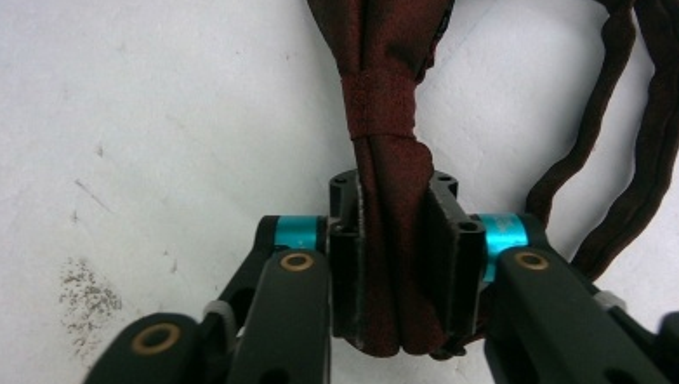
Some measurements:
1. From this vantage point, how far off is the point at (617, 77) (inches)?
About 4.2 in.
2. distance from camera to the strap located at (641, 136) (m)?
About 0.110 m.
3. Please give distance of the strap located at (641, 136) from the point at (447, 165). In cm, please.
About 5.9 cm.
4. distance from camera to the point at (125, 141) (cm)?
About 11.7 cm.
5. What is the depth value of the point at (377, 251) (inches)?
About 3.4 in.
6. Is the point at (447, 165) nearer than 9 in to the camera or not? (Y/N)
Y.
